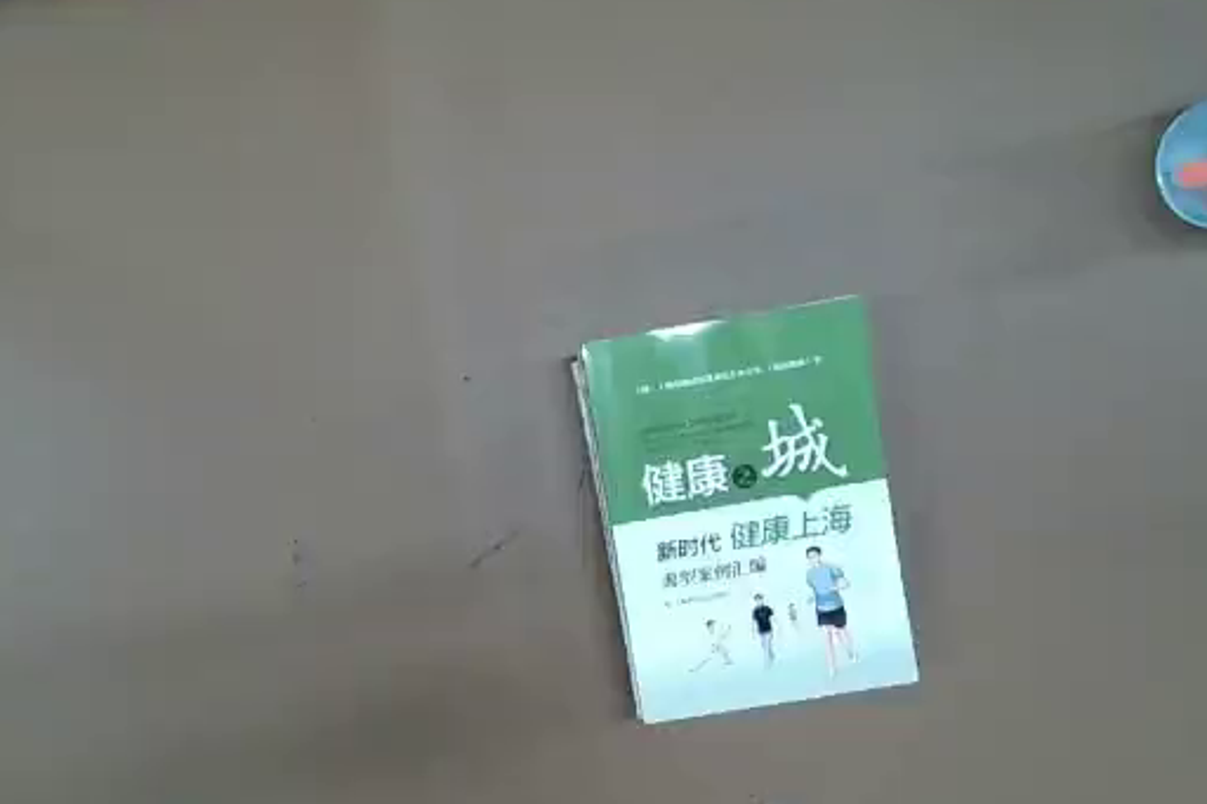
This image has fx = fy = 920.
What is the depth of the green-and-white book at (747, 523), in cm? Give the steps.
Actual span ≈ 24.0 cm
Edges: (716, 319), (776, 703)
Span in pixels = √((776 - 716)² + (703 - 319)²) = 389 px
Distance from the camera = focal length × actual span / span in pixels = 920 × 24.0 / 389 = 56.8 cm
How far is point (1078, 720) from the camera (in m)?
0.61
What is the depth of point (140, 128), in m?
0.59
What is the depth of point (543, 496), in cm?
60.2
